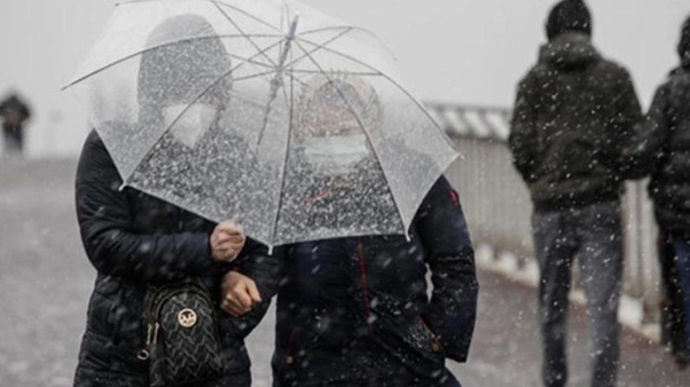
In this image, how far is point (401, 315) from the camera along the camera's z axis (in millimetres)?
7618

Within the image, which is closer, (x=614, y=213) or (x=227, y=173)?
(x=227, y=173)

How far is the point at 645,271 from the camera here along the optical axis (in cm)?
1711

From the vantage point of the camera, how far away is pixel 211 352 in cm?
737

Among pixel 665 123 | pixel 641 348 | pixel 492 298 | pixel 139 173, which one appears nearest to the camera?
pixel 139 173

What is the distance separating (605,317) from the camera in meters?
12.3

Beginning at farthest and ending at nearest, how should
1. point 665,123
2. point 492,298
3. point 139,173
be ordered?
point 492,298, point 665,123, point 139,173

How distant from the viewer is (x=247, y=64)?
293 inches

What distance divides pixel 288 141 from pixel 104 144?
50 cm

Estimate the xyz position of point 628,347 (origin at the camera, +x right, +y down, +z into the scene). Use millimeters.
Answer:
(1667, 906, 15808)

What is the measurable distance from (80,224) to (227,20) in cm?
71

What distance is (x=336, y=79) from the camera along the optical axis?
7481mm

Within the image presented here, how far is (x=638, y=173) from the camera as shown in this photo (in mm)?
12071

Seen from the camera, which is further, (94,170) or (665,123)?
(665,123)

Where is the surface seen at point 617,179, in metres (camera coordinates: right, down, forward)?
(1.24, -0.07, 12.27)

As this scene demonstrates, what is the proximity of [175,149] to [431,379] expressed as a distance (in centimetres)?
100

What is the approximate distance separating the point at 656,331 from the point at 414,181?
29.5 feet

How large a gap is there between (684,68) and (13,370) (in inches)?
193

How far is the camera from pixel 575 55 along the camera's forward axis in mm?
12181

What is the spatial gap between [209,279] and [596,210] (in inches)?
192

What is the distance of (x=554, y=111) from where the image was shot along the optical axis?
12.3 metres

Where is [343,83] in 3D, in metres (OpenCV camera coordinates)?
(0.00, -0.31, 7.48)
